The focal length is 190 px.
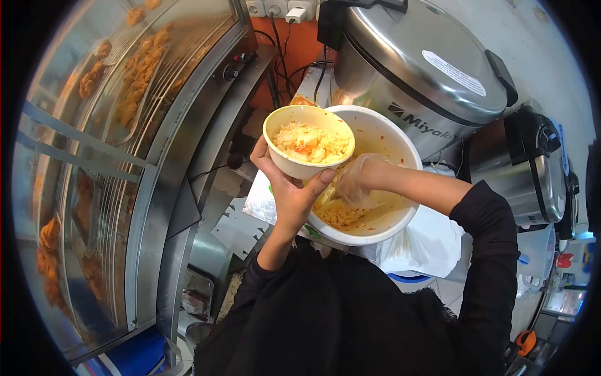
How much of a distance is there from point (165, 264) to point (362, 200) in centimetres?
61.4

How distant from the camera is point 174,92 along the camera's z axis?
0.391 meters

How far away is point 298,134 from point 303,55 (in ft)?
2.276

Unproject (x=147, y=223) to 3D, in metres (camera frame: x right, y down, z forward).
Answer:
(-0.415, 0.090, 0.365)

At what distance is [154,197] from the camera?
378 mm

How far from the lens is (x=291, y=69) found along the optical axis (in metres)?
0.718

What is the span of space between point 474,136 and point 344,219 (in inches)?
21.53

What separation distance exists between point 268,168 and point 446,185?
22.7 centimetres

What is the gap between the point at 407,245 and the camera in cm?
45.8

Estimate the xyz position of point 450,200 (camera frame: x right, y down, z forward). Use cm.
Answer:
(18.9, 1.5, 20.3)

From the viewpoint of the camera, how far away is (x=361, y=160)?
0.294m

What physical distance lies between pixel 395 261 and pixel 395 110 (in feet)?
1.280

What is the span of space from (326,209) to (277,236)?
19.6 cm

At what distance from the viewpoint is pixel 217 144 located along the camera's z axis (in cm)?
53.0

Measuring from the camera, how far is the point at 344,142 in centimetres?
19.6

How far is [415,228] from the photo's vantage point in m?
0.467

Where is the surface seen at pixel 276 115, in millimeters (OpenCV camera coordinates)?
(-34, -80, 199)

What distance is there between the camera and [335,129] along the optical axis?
0.218 meters
